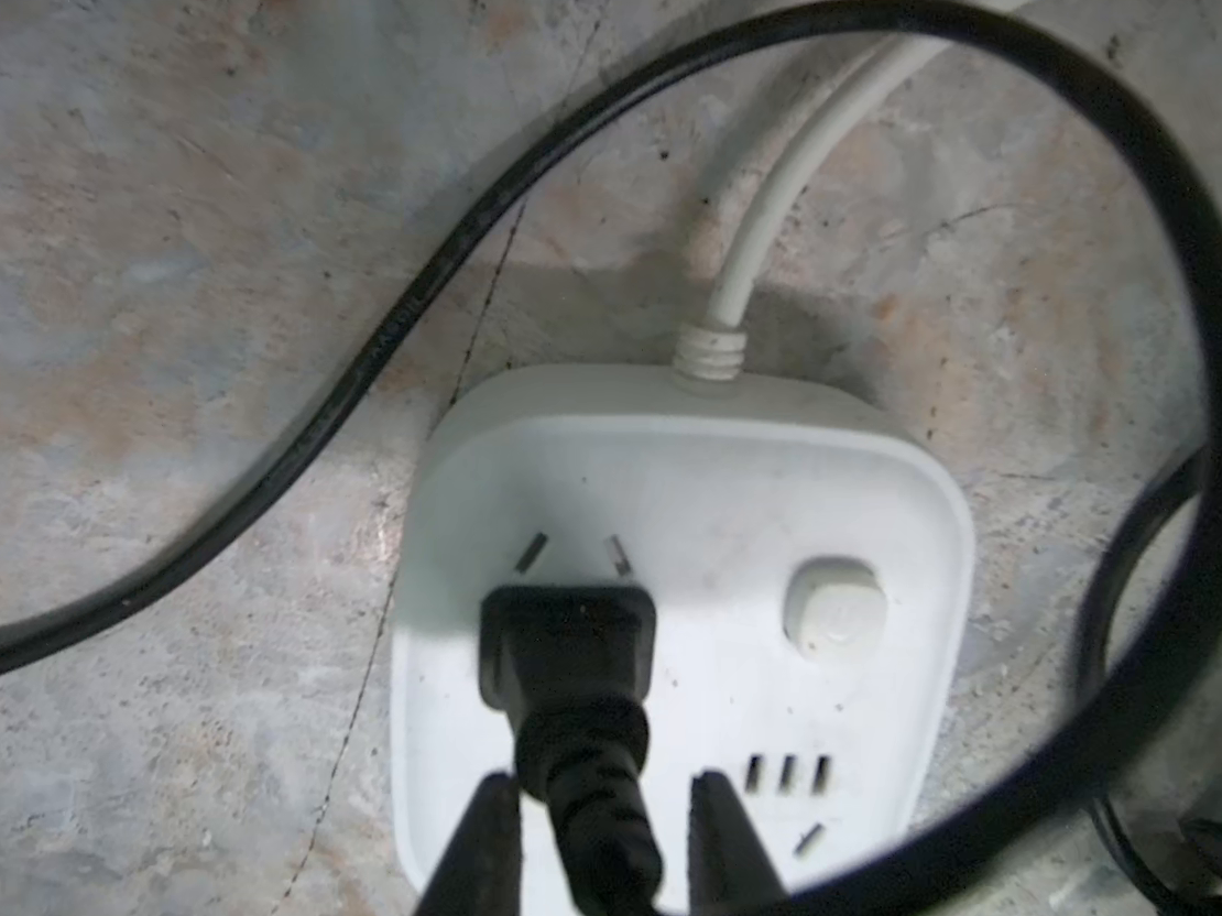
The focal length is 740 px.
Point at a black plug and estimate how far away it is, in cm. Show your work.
Location: (567, 639)
Edge pixels: (565, 588), (575, 903)
Span in the image = sqrt((575 - 565)**2 + (903 - 588)**2) = 315 px
Real span ~ 4.2 cm
Distance = focal length * real span / span in the image = 740 * 4.2 / 315 = 9.9 cm
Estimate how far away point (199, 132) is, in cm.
12.0
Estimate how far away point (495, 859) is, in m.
0.075
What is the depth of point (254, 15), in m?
0.116
